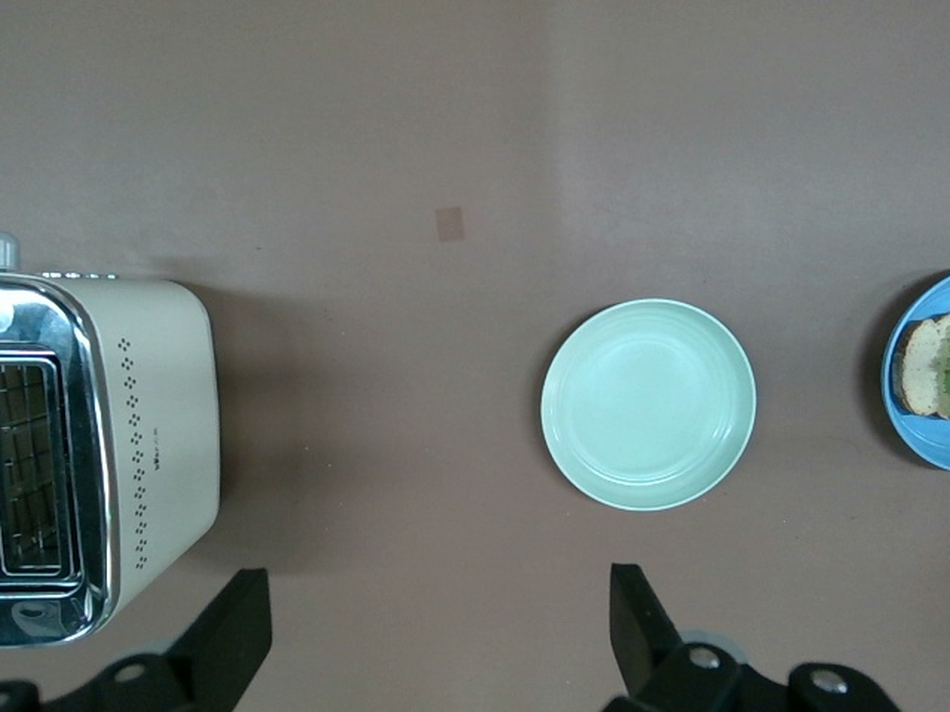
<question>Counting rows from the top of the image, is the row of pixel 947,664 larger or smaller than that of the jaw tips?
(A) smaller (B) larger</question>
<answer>B</answer>
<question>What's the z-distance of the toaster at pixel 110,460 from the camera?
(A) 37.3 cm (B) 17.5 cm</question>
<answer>A</answer>
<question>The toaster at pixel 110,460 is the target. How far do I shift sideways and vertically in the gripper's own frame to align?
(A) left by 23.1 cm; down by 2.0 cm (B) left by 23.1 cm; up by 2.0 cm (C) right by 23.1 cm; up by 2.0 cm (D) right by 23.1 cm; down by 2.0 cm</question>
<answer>A</answer>
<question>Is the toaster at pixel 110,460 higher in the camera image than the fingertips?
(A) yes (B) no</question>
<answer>A</answer>
